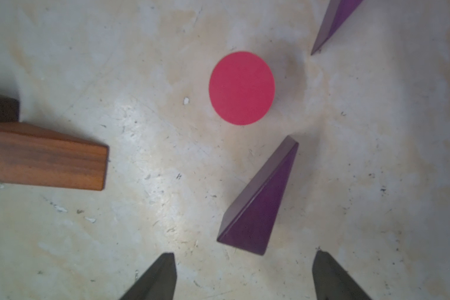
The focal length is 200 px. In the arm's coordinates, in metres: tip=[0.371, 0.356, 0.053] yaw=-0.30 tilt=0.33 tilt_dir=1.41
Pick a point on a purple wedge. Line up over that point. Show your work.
Purple wedge: at (259, 198)
Where the gripper would land: (248, 239)
Error right in the picture ≈ 0.005 m
Error up in the picture ≈ 0.021 m
Picture right, in the arm's axes = (cos(yaw), sin(yaw)) = (cos(-0.30), sin(-0.30)) = (0.955, -0.296)
Picture up, in the arm's axes = (-sin(yaw), cos(yaw)) = (0.296, 0.955)
Move = error right × picture right + error up × picture up = 0.005 × (0.955, -0.296) + 0.021 × (0.296, 0.955) = (0.011, 0.019) m
Target = tip + move = (0.371, 0.356) + (0.011, 0.019) = (0.382, 0.375) m
Distance to move = √(0.011² + 0.019²) = 0.022 m
Lined up before moving (within 0.02 m)? 0.022 ≥ 0.02, so no
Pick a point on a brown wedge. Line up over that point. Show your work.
Brown wedge: at (38, 155)
Where the gripper would land: (248, 239)
Error right in the picture ≈ -0.127 m
Error up in the picture ≈ 0.039 m
Picture right, in the arm's axes = (cos(yaw), sin(yaw)) = (cos(-0.30), sin(-0.30)) = (0.955, -0.296)
Picture up, in the arm's axes = (-sin(yaw), cos(yaw)) = (0.296, 0.955)
Move = error right × picture right + error up × picture up = -0.127 × (0.955, -0.296) + 0.039 × (0.296, 0.955) = (-0.110, 0.075) m
Target = tip + move = (0.371, 0.356) + (-0.110, 0.075) = (0.261, 0.431) m
Distance to move = √((-0.110)² + 0.075²) = 0.133 m
Lined up before moving (within 0.02 m)? 0.133 ≥ 0.02, so no
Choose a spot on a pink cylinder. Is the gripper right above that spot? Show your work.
Pink cylinder: at (241, 88)
Where the gripper would land: (248, 239)
Error right in the picture ≈ -0.004 m
Error up in the picture ≈ 0.074 m
Picture right, in the arm's axes = (cos(yaw), sin(yaw)) = (cos(-0.30), sin(-0.30)) = (0.955, -0.296)
Picture up, in the arm's axes = (-sin(yaw), cos(yaw)) = (0.296, 0.955)
Move = error right × picture right + error up × picture up = -0.004 × (0.955, -0.296) + 0.074 × (0.296, 0.955) = (0.018, 0.072) m
Target = tip + move = (0.371, 0.356) + (0.018, 0.072) = (0.389, 0.428) m
Distance to move = √(0.018² + 0.072²) = 0.074 m
Lined up (within 0.02 m)? 0.074 ≥ 0.02, so no
